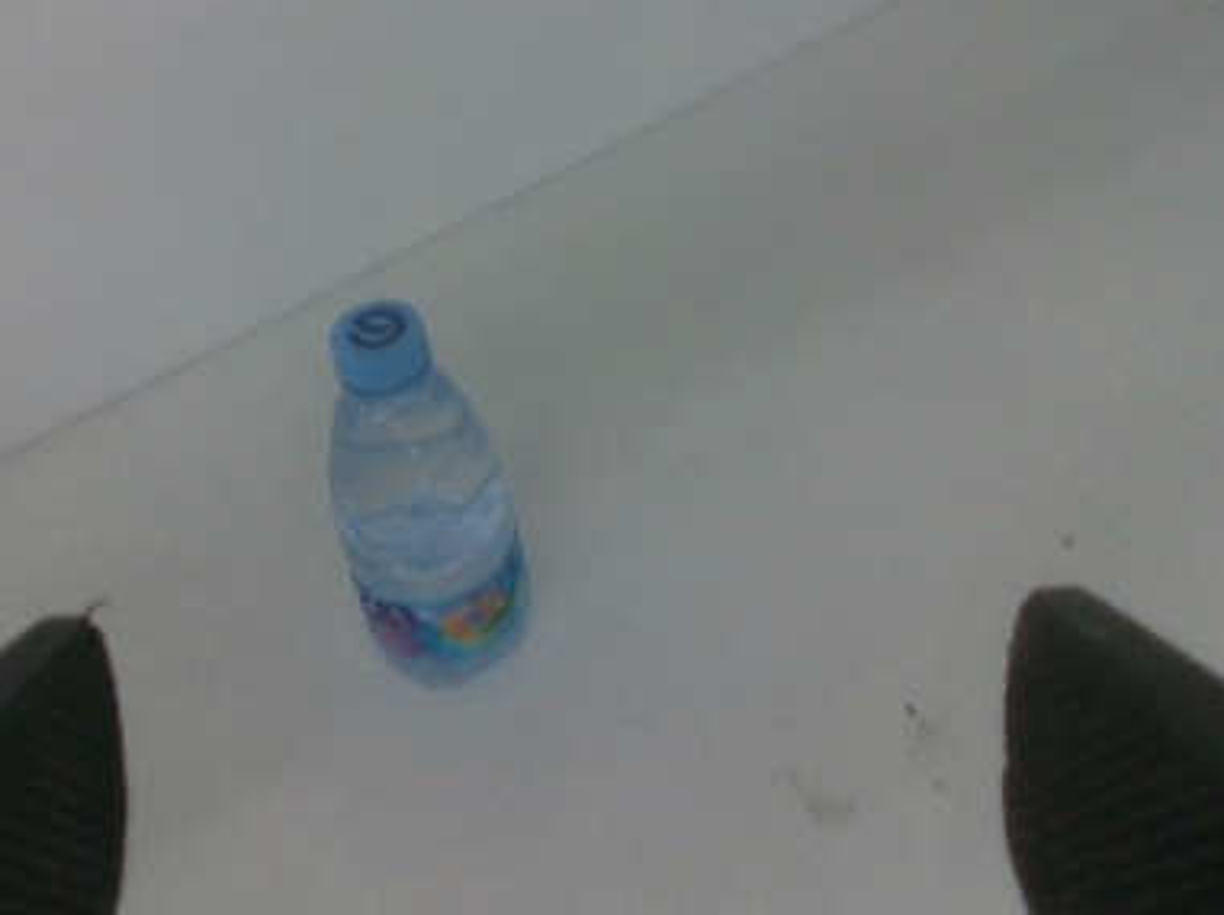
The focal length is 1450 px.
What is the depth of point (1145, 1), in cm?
81.0
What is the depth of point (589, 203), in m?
0.772
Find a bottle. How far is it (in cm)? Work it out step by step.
Position in the image: (419, 486)
Edge pixels: (335, 518), (497, 464)
Apparent size = √((497 - 335)² + (518 - 464)²) = 171 px
Physical size ≈ 5.9 cm
Distance = focal length · physical size / apparent size = 1450 · 5.9 / 171 = 50.0 cm
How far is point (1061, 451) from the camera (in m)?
0.592
